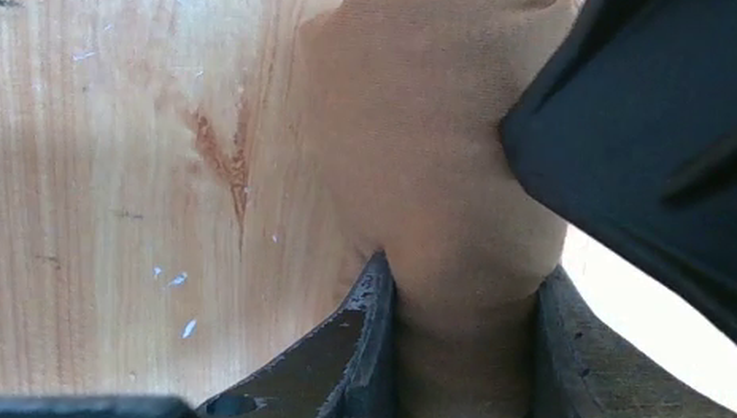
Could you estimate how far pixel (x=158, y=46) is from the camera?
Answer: It's 13.8 cm away.
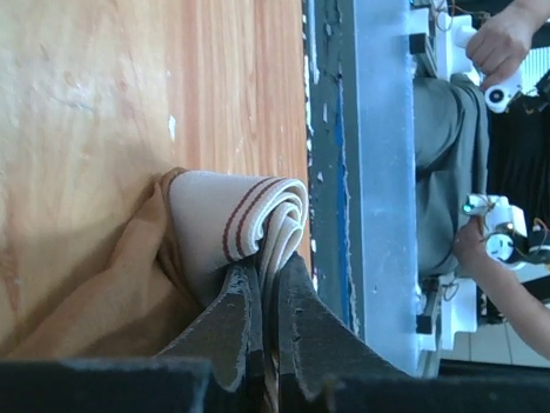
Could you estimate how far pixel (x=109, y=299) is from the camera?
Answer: It's 11.4 cm away.
